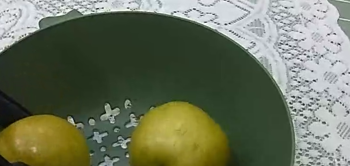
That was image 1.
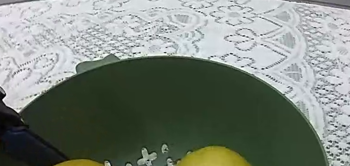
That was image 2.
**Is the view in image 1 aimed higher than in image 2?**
No

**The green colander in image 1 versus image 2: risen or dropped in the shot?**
Risen

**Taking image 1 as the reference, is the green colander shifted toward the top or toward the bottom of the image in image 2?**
Toward the bottom

